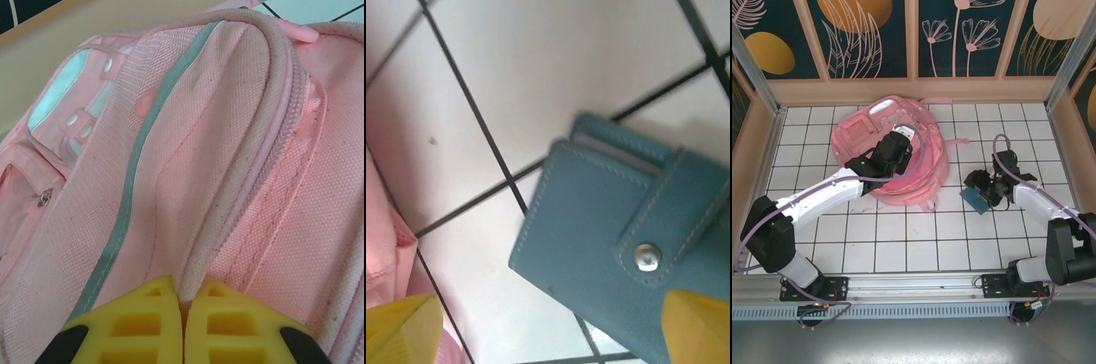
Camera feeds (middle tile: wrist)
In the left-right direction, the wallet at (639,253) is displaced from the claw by 32mm right.
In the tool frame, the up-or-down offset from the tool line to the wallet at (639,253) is 3mm up.
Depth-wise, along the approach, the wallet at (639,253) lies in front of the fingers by 22mm.
